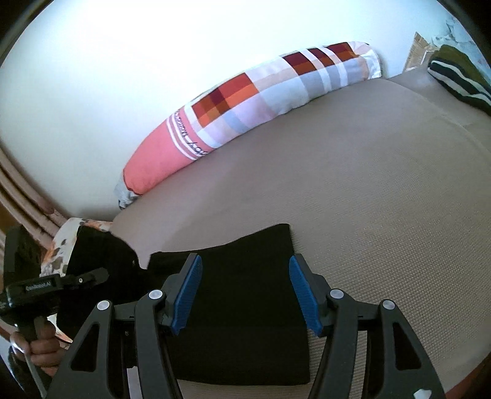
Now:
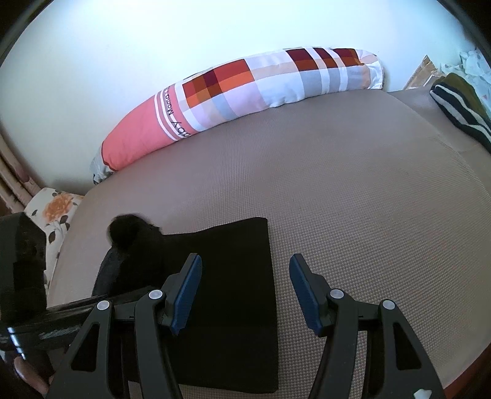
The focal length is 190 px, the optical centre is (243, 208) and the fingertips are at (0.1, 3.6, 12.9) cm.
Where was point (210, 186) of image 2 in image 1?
[233, 199]
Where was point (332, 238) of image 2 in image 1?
[351, 235]
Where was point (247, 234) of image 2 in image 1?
[270, 240]
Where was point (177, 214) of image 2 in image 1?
[205, 229]
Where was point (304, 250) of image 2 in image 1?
[325, 250]
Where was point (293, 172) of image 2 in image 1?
[309, 176]
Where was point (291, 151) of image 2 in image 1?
[304, 155]
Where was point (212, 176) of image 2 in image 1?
[234, 190]
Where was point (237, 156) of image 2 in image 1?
[255, 168]
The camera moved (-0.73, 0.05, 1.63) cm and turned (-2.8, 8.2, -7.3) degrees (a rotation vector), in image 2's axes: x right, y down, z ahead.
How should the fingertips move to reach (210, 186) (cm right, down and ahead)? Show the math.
In image 1: (233, 199)
Lens distortion: small
Without the rotation = (233, 199) rotated by (2.8, -8.2, 7.3) degrees = (207, 186)
Disparity in x = 207 - 210 = -3 px, too small to triangulate
Depth by eye ≈ 32.0 cm
Right of the camera = (x - centre x) × depth / focal length = (210 - 243) × 32.0 / 190 = -5.6 cm
Down from the camera = (y - centre y) × depth / focal length = (186 - 208) × 32.0 / 190 = -3.7 cm
From the fingertips = (right, down, depth) - fingertips = (-5.6, -3.7, 32.0) - (0.1, 3.6, 12.9) = (-5.7, -7.3, 19.1) cm
Between the fingers? no
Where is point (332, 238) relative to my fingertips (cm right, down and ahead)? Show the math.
In image 1: (351, 235)
Lens distortion: too large to triangulate
Depth by eye ≈ 19.5 cm
Right of the camera ≈ 10.0 cm
Down from the camera ≈ 3.5 cm
From the fingertips = (right, down, depth) - fingertips = (10.0, 3.5, 19.5) - (0.1, 3.6, 12.9) = (9.9, -0.1, 6.6) cm
Between the fingers? no
